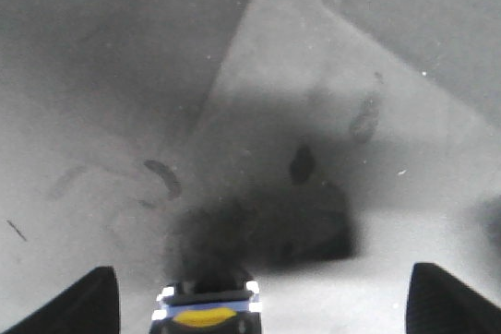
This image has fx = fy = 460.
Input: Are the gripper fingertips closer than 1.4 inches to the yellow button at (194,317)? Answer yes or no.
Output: yes
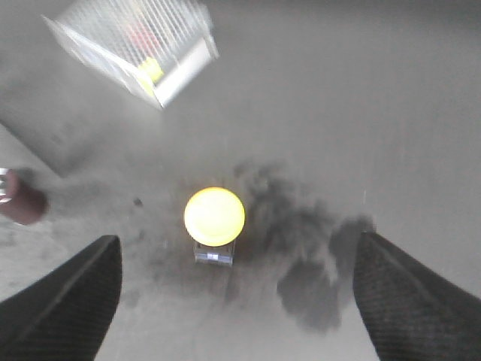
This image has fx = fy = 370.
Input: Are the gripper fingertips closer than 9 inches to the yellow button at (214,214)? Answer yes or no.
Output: yes
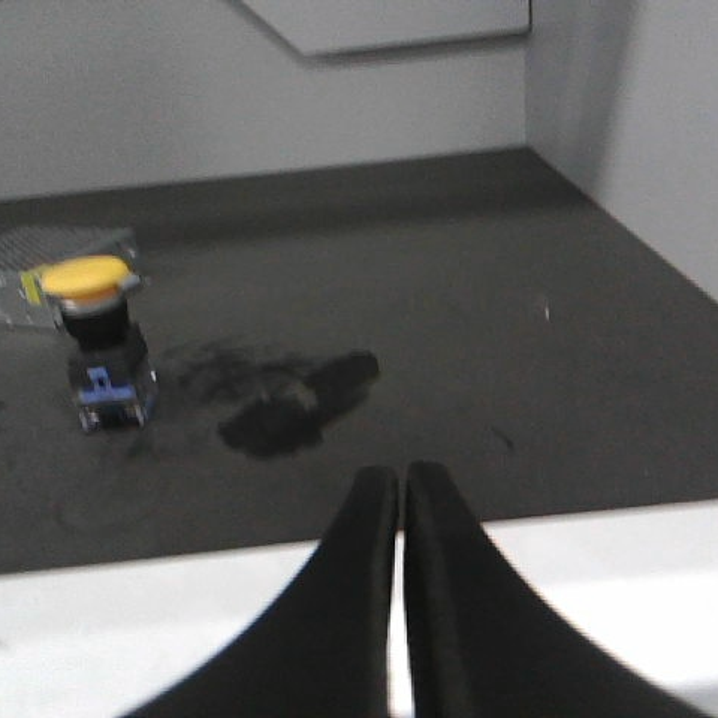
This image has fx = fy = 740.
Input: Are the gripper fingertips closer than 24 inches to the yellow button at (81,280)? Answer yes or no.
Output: yes
